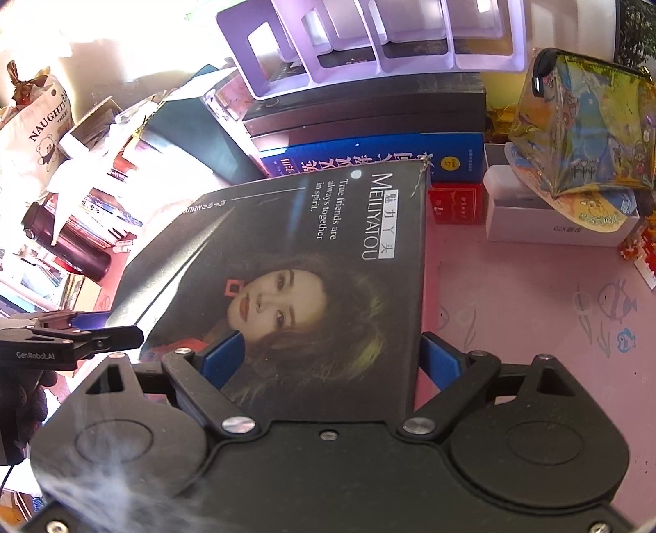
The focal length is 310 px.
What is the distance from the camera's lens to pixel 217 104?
0.866ft

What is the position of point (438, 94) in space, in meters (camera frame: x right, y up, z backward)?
(0.080, 0.127, -0.190)

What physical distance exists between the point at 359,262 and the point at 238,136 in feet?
0.775

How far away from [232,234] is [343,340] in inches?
4.30

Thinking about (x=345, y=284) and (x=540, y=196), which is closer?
(x=345, y=284)

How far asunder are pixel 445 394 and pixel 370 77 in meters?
0.242

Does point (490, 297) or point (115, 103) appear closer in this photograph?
point (490, 297)

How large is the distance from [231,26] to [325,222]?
0.208 meters

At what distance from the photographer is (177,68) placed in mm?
331

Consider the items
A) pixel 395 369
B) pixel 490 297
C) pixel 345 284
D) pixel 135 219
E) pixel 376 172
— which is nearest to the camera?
pixel 395 369

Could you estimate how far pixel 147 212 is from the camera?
396 millimetres

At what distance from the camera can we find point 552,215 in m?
0.222

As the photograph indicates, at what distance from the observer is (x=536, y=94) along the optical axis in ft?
0.558

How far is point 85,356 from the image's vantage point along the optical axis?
0.484 ft

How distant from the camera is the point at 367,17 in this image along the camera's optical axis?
177mm

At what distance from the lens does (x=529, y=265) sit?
0.258 metres

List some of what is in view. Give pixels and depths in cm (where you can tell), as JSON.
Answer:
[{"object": "colourful pouch", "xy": [573, 135], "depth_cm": 17.6}, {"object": "purple organiser", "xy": [368, 36]}, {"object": "box", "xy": [311, 262], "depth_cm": 15.9}]

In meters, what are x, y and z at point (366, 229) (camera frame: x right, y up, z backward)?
(0.019, 0.019, -0.156)
